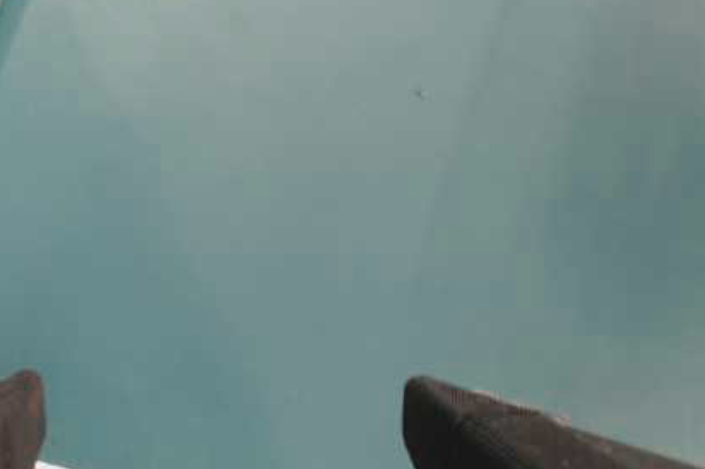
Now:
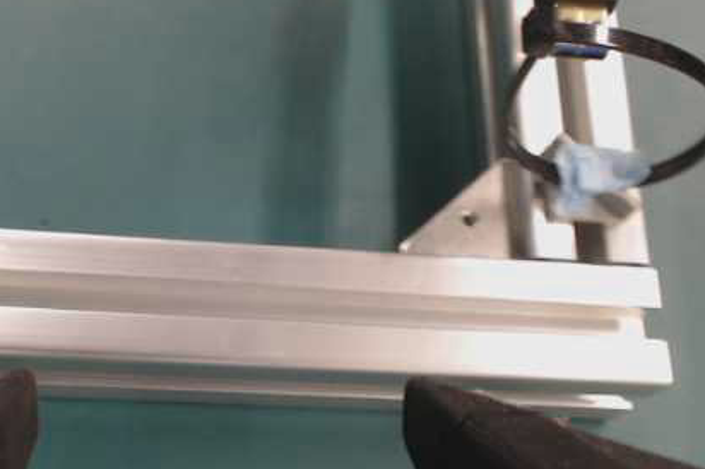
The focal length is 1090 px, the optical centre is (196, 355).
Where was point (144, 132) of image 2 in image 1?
hidden
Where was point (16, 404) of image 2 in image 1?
on the gripper
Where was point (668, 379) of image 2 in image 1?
out of view
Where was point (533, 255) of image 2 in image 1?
out of view
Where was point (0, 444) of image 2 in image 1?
on the gripper
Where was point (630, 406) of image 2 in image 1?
out of view
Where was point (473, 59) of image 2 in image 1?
out of view
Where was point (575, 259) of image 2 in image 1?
out of view
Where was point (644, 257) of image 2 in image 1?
out of view
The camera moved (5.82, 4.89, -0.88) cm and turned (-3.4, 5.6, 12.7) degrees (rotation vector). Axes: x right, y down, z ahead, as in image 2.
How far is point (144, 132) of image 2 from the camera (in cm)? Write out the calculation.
Same point in image 1: hidden, so can't triangulate
Depth by eye ≈ 28.9 cm
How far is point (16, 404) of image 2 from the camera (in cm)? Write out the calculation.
Same point in image 1: it moves with the camera, so can't triangulate
Depth by eye ≈ 15.1 cm
